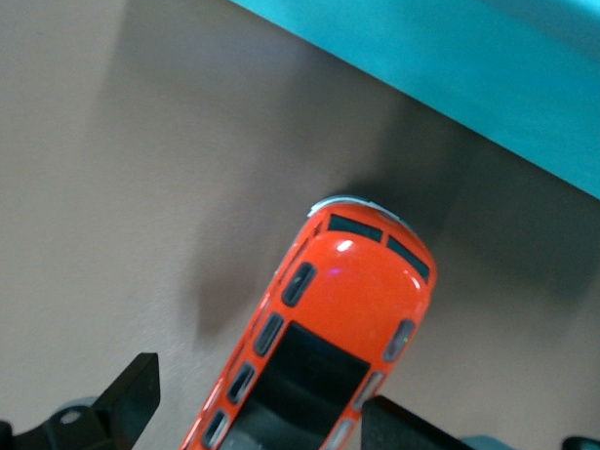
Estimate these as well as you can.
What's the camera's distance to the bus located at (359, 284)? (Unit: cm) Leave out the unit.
11
